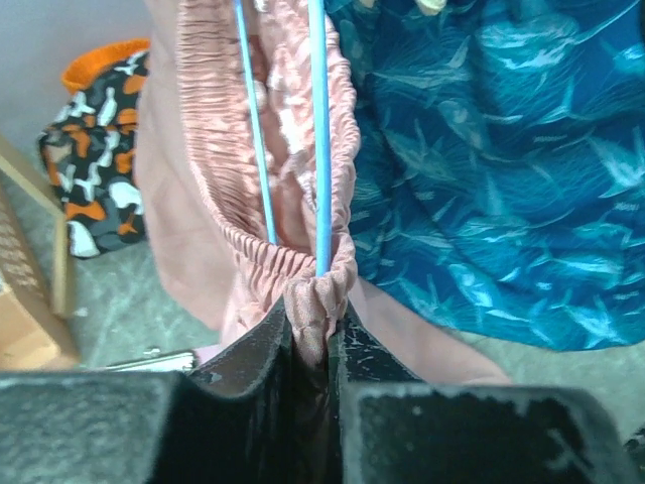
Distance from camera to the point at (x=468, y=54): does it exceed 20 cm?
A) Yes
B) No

A) Yes

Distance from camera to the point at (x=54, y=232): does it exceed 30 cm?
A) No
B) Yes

B) Yes

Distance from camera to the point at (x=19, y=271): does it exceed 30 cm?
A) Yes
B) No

A) Yes

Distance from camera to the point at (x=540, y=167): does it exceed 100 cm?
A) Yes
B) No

B) No

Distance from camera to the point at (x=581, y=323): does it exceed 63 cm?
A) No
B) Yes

A) No

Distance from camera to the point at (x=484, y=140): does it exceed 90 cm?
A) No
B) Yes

A) No

